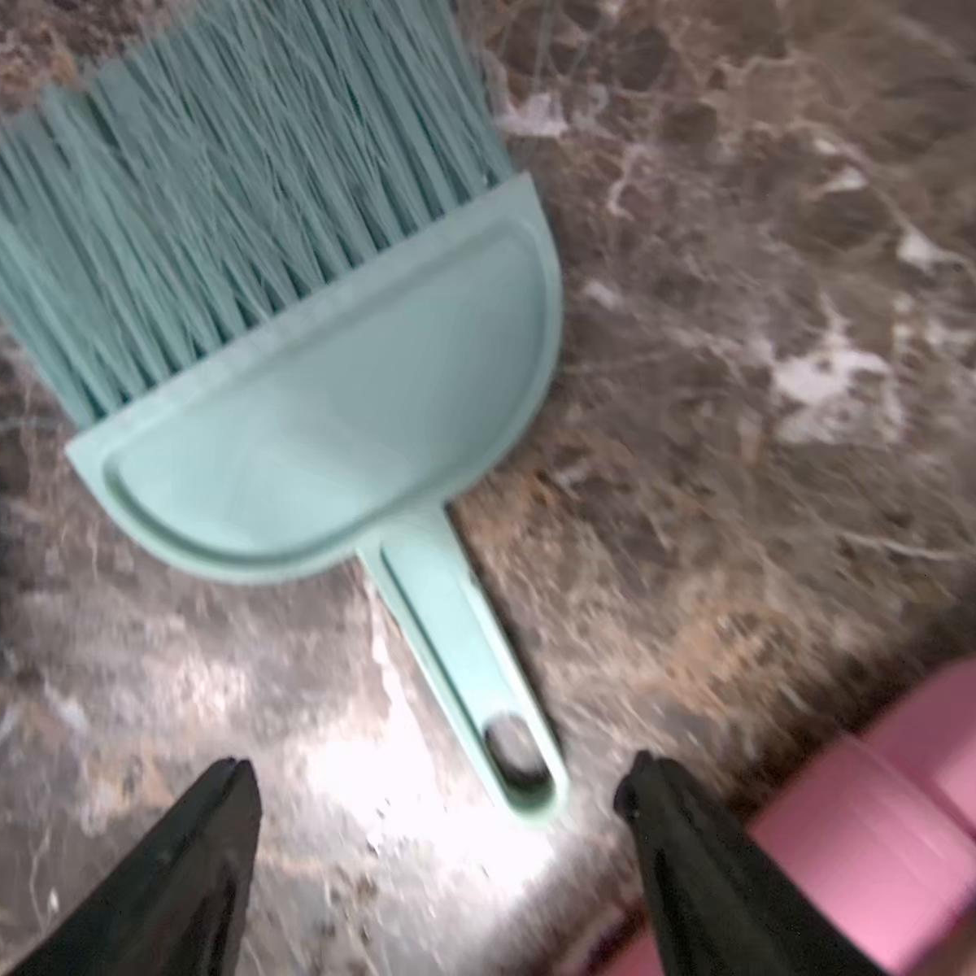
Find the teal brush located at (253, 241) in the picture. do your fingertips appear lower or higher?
In the picture, the fingertips appear lower than the teal brush located at (253, 241).
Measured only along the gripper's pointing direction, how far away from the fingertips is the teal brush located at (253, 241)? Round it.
About 8 centimeters.
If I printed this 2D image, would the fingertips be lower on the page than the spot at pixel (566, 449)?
Yes.
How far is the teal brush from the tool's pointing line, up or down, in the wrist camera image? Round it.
It's 7 centimeters up.
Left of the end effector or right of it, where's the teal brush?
left
